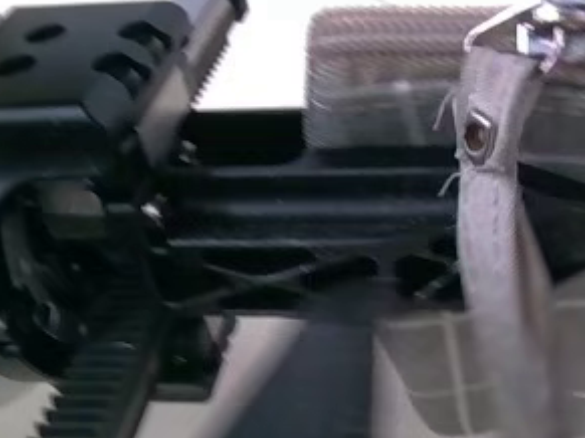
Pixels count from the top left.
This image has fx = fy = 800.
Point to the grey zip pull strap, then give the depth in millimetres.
(505, 286), 95 mm
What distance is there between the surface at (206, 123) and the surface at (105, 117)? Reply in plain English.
As the crow flies, the surface at (206, 123) to the surface at (105, 117) is 22 mm.
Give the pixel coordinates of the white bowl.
I can't find the white bowl in this picture.
